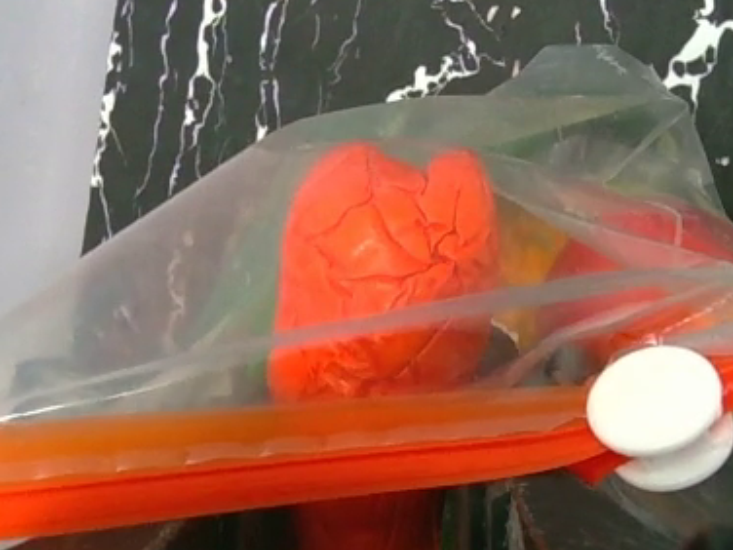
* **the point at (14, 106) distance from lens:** 0.56 m
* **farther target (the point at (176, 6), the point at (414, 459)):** the point at (176, 6)
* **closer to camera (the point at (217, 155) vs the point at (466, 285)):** the point at (466, 285)
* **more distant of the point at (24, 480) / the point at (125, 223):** the point at (125, 223)
